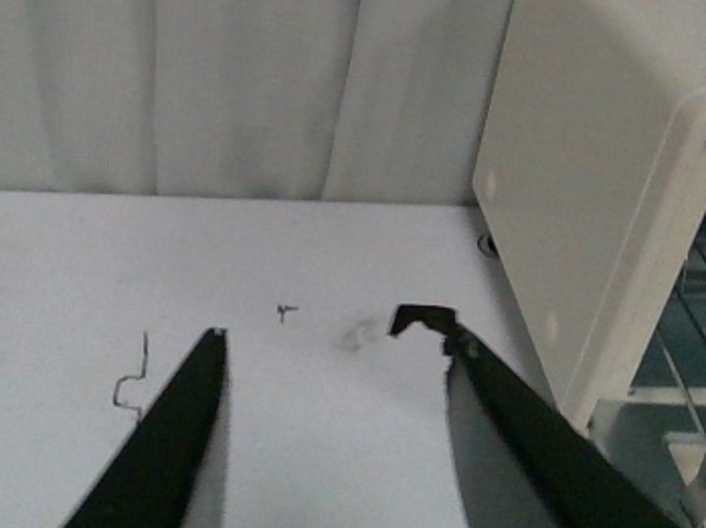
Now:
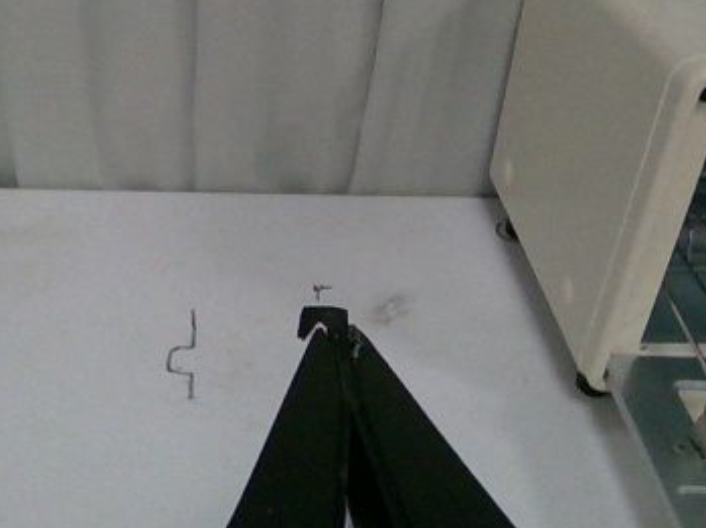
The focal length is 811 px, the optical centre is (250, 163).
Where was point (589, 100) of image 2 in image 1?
[582, 120]
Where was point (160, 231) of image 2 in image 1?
[116, 240]
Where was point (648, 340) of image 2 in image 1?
[636, 385]
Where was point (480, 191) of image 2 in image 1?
[461, 200]
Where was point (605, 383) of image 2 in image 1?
[589, 431]
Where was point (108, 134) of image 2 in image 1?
[61, 134]
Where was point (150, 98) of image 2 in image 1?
[106, 96]
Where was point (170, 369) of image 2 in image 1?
[117, 402]
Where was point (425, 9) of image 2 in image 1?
[406, 7]
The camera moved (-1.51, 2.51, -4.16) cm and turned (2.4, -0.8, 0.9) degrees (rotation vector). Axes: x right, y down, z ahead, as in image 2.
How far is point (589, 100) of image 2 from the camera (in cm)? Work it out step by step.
In image 1: (582, 120)
Lens distortion: small
Corrected for the turn = (582, 120) rotated by (-2.4, 0.8, -0.9) degrees = (594, 149)
Disparity in y = 149 − 100 = 49 px
Pixels from centre = 149 − 163 = -14 px
Depth = (focal length × move down − pixels from centre × move ahead) / disparity = (811 × 2.51 − (-14) × (-4.16)) / 49 = (2035.61 − 58.24) / 49 = 1977.37 / 49 = 40.4 cm
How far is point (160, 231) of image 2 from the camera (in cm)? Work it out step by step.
In image 1: (116, 240)
Lens distortion: small
Corrected for the turn = (116, 240) rotated by (-2.4, 0.8, -0.9) degrees = (128, 276)
Disparity in y = 276 − 231 = 45 px
Pixels from centre = 276 − 163 = 113 px
Depth = (focal length × move down − pixels from centre × move ahead) / disparity = (811 × 2.51 − 113 × (-4.16)) / 45 = (2035.61 − (-470.08)) / 45 = 2505.69 / 45 = 55.7 cm
